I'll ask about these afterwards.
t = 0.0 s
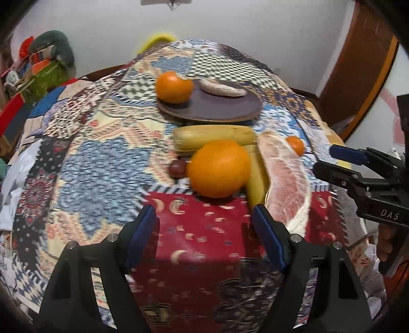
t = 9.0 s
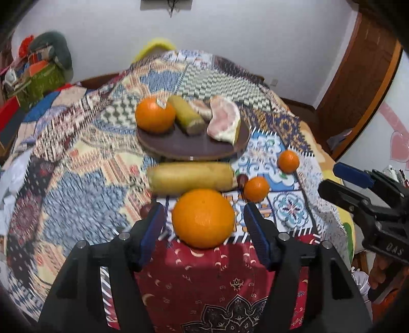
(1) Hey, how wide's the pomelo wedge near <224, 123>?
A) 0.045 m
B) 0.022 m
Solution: A
